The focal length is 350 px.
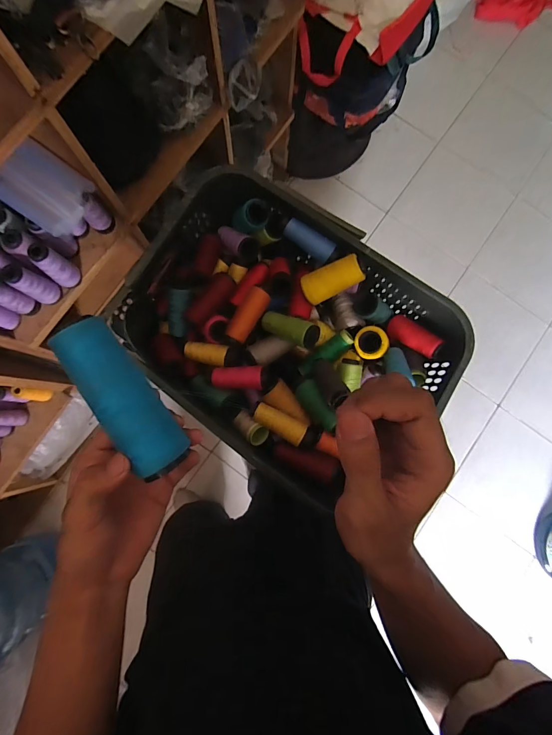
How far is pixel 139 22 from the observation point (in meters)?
0.467

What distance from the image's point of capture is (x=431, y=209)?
142.2cm

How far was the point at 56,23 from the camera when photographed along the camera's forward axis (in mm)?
429

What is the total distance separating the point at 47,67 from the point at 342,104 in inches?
32.59

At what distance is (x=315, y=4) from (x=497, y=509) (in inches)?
67.33

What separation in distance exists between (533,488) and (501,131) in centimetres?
144.4

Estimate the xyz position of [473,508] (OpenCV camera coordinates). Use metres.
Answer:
(0.799, 0.569, 1.413)

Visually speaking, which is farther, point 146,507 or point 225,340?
point 225,340

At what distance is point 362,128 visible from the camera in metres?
1.220

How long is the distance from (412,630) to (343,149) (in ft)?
4.754

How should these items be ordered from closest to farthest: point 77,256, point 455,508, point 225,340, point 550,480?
1. point 225,340
2. point 77,256
3. point 550,480
4. point 455,508

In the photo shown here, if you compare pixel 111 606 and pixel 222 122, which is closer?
pixel 111 606

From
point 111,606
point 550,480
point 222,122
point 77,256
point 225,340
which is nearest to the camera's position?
point 111,606

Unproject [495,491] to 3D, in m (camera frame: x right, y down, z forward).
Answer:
(0.863, 0.488, 1.378)

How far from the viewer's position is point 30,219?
592mm

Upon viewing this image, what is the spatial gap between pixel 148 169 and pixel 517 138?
1.553 metres

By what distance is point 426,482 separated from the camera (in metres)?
0.183

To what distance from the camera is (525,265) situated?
1363mm

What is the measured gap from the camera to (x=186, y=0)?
46.8 cm

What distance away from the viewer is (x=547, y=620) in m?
1.282

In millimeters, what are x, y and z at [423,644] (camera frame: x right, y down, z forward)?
(127, 238, 301)

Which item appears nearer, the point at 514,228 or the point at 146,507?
the point at 146,507

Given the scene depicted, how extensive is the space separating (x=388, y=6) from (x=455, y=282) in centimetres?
91.9
